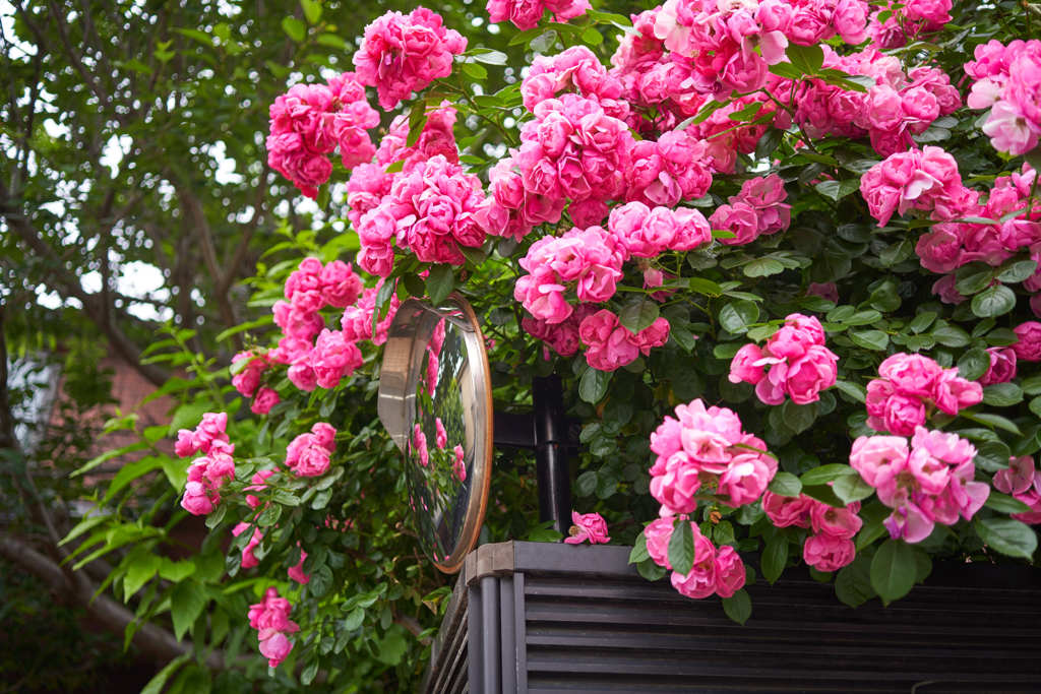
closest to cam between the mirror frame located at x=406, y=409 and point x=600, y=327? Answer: point x=600, y=327
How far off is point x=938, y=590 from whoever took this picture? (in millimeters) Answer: 1951 millimeters
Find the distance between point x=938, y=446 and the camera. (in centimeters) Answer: 154.2 centimeters
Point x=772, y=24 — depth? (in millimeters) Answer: 1728 millimeters
